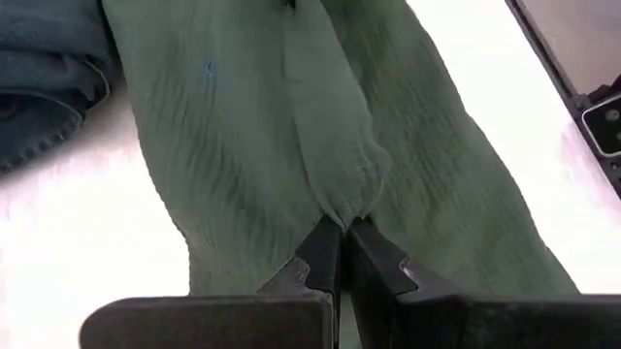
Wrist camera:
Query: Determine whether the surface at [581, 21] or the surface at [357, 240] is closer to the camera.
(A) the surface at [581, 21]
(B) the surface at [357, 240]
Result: B
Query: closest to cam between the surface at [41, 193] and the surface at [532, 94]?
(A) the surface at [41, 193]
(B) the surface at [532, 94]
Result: A
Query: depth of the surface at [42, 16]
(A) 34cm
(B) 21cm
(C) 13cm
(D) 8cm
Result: B
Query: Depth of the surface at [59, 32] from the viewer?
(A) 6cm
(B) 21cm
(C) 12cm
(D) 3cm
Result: B
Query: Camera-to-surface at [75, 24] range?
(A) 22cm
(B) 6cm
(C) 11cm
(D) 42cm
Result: A
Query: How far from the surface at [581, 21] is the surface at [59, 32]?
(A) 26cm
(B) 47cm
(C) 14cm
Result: B
